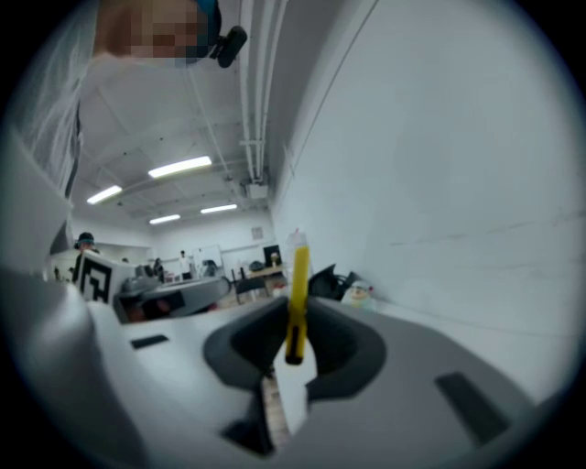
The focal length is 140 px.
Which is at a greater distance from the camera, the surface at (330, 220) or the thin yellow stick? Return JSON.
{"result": "surface at (330, 220)"}

